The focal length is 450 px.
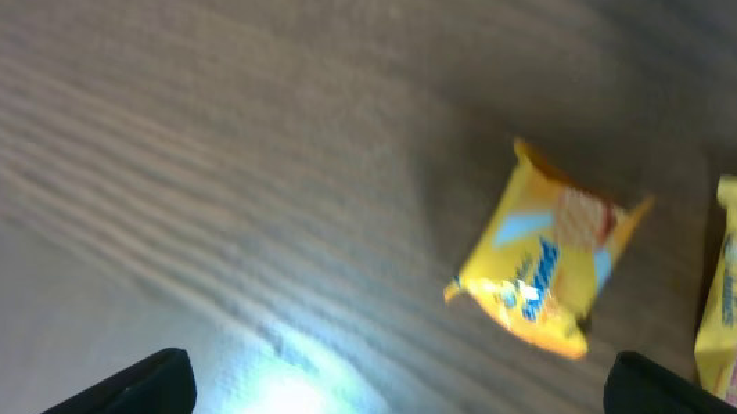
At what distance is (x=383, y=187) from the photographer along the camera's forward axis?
8.45 inches

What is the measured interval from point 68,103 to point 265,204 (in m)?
0.12

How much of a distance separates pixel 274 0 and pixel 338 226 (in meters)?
0.12

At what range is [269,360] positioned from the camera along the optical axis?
0.22 metres

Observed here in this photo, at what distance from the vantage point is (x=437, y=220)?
210mm

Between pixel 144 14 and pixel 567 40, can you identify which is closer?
pixel 567 40

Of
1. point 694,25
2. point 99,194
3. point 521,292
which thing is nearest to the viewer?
point 521,292

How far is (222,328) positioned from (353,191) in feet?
0.30

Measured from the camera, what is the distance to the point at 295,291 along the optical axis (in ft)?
0.71

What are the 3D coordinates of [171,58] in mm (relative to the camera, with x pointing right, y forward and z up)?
(-100, 235, 75)

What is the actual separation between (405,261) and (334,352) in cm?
5.5

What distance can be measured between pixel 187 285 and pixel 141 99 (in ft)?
0.32

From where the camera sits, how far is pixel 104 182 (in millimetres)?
235

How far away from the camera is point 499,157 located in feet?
0.68

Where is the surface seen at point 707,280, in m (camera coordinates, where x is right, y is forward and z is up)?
(0.152, 0.191, -0.033)

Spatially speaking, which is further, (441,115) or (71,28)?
(71,28)

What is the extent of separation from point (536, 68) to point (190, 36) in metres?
0.17

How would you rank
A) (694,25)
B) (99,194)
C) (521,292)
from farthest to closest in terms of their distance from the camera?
(99,194), (694,25), (521,292)

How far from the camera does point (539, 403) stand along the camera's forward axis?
0.20 metres

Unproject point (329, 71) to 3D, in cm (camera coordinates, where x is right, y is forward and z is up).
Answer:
(-1.9, 22.2, 6.6)

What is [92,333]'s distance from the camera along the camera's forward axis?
231mm

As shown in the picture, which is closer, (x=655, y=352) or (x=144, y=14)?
(x=655, y=352)

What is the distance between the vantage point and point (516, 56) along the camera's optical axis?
20.9 centimetres
